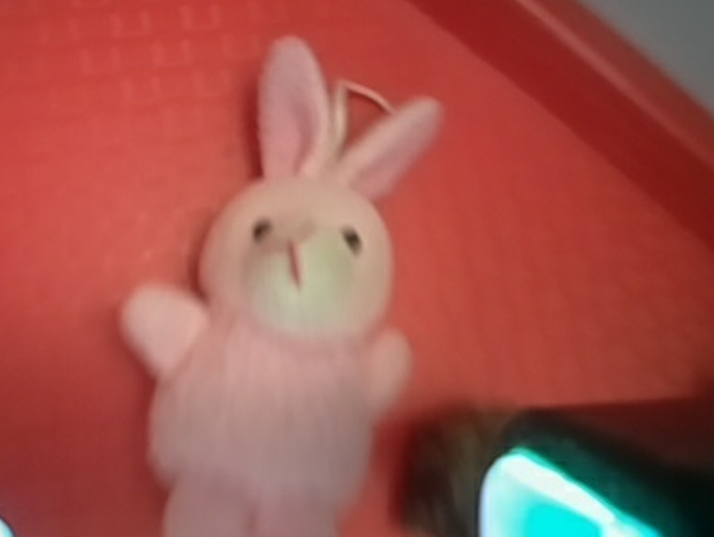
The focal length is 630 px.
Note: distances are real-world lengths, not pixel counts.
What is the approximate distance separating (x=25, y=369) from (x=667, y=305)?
0.159 metres

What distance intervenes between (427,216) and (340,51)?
0.045 metres

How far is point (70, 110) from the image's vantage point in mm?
133

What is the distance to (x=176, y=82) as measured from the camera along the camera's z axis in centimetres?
14.1

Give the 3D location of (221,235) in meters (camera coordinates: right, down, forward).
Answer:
(-0.024, -0.006, 0.111)

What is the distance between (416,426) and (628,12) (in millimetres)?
126

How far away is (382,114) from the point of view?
0.155 m

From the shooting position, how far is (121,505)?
0.412 feet

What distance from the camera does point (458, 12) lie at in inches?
6.31

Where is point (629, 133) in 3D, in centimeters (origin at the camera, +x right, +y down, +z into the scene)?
(6.9, -3.4, 16.7)

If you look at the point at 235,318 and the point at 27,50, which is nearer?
the point at 235,318

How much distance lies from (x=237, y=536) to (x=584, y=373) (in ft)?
0.332

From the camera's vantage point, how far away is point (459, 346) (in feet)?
0.504

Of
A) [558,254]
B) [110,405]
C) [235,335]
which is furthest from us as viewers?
[558,254]

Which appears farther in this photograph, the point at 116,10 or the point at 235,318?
the point at 116,10

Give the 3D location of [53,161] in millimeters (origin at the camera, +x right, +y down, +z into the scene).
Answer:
(-67, -24, 130)

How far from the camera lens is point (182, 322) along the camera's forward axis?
0.106 meters

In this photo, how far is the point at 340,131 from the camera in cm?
13.3

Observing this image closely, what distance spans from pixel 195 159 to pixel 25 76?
0.043 m

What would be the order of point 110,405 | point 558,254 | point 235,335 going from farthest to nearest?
1. point 558,254
2. point 110,405
3. point 235,335

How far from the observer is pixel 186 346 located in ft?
0.346

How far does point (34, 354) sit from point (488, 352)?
0.105m

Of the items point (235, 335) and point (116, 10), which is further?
point (116, 10)
